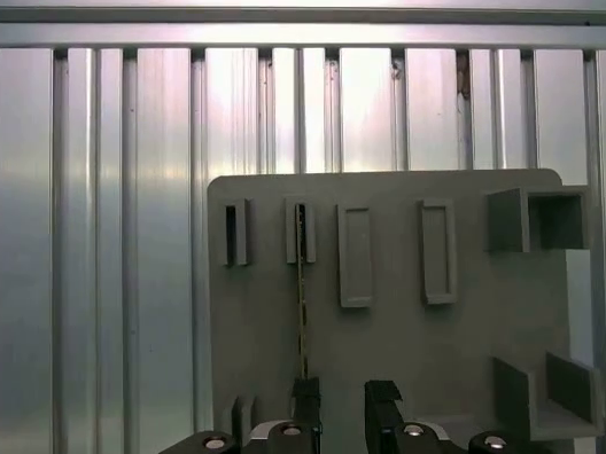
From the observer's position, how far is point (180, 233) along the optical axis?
265 millimetres

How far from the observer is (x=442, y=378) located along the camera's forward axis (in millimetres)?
256

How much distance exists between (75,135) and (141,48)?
2.53 inches

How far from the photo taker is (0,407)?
0.852 ft

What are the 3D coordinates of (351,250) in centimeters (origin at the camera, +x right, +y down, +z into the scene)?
(2.7, 1.3, 24.9)

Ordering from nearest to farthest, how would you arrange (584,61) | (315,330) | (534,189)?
(534,189) → (315,330) → (584,61)

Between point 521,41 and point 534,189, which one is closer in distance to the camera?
point 534,189

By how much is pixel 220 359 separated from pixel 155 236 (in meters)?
0.080

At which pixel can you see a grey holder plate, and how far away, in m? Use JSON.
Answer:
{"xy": [406, 343], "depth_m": 0.256}

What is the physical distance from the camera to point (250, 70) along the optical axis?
26.9 centimetres

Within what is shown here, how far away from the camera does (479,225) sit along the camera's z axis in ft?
0.850

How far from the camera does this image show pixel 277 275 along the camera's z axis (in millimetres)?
256

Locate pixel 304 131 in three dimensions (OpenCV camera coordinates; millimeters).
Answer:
(1, -57, 269)

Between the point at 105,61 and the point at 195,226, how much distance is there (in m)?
0.111

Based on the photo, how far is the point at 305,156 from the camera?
0.878 feet

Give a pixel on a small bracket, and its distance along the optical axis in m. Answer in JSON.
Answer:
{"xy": [302, 233], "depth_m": 0.244}

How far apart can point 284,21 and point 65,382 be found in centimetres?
24.7

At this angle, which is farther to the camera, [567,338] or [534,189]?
[567,338]

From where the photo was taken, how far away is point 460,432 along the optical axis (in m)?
0.245
